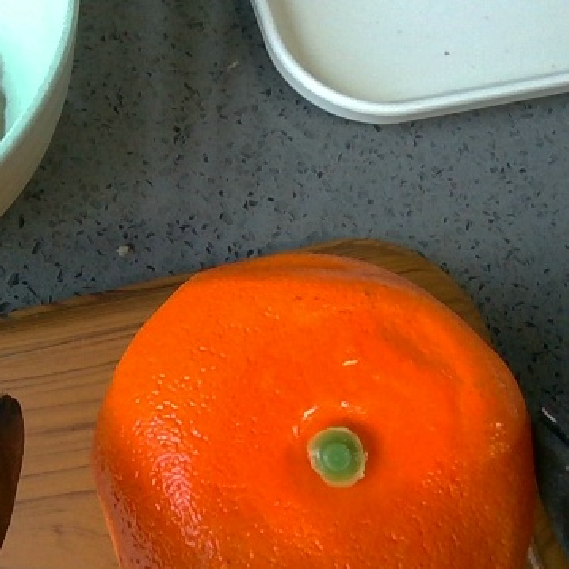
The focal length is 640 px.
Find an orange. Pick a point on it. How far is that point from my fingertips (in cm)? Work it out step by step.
Where the fingertips would meet: at (269, 420), depth ≈ 10.2 cm
Orange: at (313, 450), depth ≈ 8.5 cm
Forward = object depth − fingertip depth = 8.5 − 10.2 = -1.7 cm
Right of the fingertips ≈ 0.4 cm
Down from the fingertips ≈ 0.1 cm
Distance = √(forward² + right² + down²) = √((-1.7)² + 0.4² + 0.1²) = 1.7 cm
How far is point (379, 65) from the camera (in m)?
0.195
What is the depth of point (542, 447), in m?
0.097
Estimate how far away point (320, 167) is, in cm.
18.2
